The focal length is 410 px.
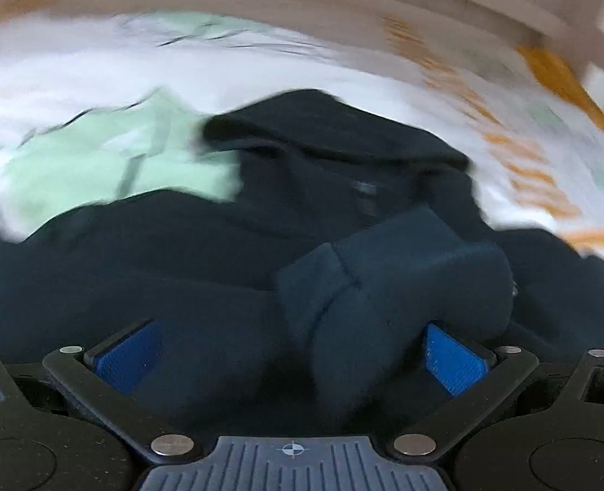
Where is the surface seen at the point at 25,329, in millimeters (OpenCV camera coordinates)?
(-118, 37, 143)

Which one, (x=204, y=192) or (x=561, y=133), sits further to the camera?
(x=561, y=133)

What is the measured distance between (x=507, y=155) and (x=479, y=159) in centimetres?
5.3

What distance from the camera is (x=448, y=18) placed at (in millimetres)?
940

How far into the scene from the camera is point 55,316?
0.155 m

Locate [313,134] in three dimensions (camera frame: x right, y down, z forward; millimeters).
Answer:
(9, -93, 333)

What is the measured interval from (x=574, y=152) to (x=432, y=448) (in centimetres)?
63.6

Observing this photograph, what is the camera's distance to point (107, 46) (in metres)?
0.417

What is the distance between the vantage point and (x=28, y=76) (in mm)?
350

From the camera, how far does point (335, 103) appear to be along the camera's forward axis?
39.9 cm

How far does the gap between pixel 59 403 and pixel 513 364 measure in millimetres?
107

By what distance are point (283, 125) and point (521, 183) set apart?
27.2 centimetres

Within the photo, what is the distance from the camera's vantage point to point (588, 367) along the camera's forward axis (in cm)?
7.6

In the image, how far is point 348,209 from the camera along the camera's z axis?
271mm

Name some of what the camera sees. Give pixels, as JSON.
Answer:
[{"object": "sleeve cuff", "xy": [385, 298]}]

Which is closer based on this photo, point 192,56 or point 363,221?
point 363,221

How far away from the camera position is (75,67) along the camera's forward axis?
368 millimetres

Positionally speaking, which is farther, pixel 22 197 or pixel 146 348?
pixel 22 197
